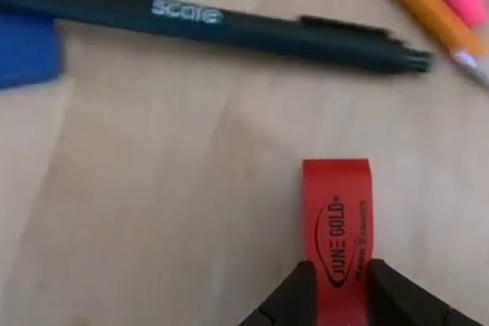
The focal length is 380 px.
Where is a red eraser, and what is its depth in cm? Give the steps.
Position in the image: (338, 245)
Opposite edges: (304, 246), (373, 246)
Size in pixels = 373 − 304 = 69 px
True size ≈ 1.8 cm
Depth = focal length × true size ÷ size in pixels = 380 × 1.8 ÷ 69 = 9.9 cm
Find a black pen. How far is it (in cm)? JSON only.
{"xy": [207, 26], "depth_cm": 10.9}
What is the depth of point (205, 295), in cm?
11.6
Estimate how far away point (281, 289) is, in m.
0.084
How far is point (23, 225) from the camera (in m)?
0.116
